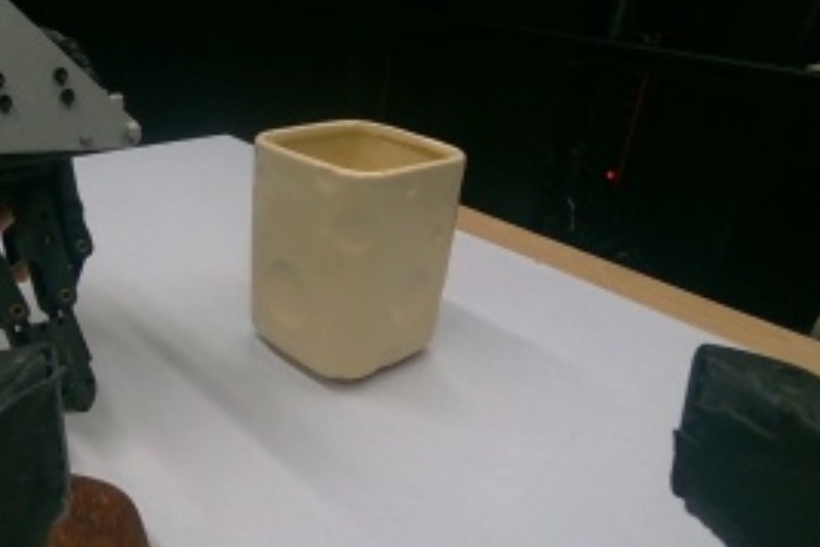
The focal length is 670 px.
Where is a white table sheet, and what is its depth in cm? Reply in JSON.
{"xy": [425, 530], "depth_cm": 25.6}
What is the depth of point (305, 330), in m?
0.33
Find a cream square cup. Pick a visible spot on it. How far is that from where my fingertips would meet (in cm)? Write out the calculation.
Where the fingertips would meet: pixel (364, 364), depth ≈ 11.2 cm
Cream square cup: pixel (354, 179), depth ≈ 27.7 cm
Ahead = object depth - fingertip depth = 27.7 - 11.2 = 16.5 cm
Right of the fingertips ≈ 0.9 cm
Down from the fingertips ≈ -6.7 cm
Total distance = √(ahead² + right² + down²) = √(16.5² + 0.9² + (-6.7)²) = 17.8 cm
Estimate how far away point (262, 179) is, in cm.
31.6
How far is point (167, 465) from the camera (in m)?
0.28
